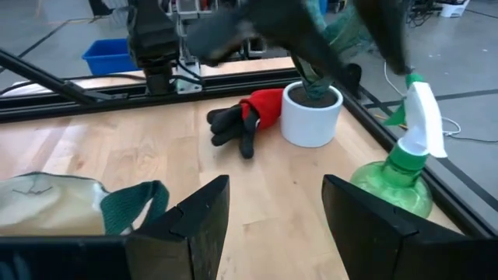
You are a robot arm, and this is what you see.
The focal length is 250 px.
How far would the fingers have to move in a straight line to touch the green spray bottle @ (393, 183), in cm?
21.0 centimeters.

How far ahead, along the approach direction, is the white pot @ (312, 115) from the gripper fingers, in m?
0.272 meters.

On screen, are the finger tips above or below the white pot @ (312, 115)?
Below.

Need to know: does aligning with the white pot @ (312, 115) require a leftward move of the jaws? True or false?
False.

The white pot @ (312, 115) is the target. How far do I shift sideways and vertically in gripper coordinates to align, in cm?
8.1 centimeters to the right and 4.0 centimeters down.

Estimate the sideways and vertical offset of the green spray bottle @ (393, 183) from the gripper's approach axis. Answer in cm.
13.9 centimeters to the right and 7.8 centimeters down.

